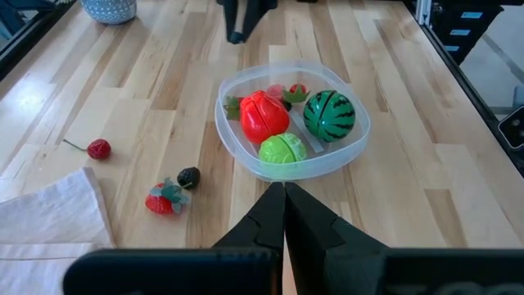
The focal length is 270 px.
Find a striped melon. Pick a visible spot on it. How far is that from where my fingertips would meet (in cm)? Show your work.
Where the fingertips would meet: at (288, 197), depth ~ 11.0 cm
Striped melon: at (328, 110), depth ~ 29.7 cm
Forward = object depth - fingertip depth = 29.7 - 11.0 = 18.7 cm
Right of the fingertips ~ 6.2 cm
Down from the fingertips ~ -6.5 cm
Total distance = sqrt(forward**2 + right**2 + down**2) = sqrt(18.7**2 + 6.2**2 + (-6.5)**2) = 20.7 cm
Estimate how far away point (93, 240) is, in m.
0.25
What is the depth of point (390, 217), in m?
0.29
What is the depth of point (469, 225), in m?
0.29
